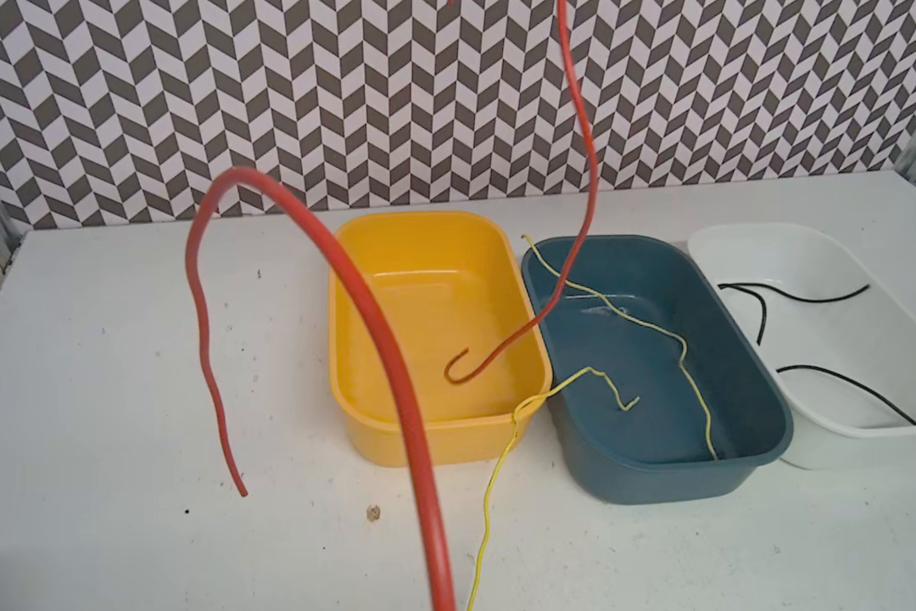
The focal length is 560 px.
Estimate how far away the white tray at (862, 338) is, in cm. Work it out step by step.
Physical size ≈ 26.1 cm
Opposite edges: (789, 224), (896, 460)
Apparent size = √((896 - 789)² + (460 - 224)²) = 259 px
Distance from the camera = focal length × physical size / apparent size = 560 × 26.1 / 259 = 56.4 cm
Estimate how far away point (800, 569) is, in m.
0.409
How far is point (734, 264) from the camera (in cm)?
62.7
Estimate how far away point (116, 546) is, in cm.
39.6
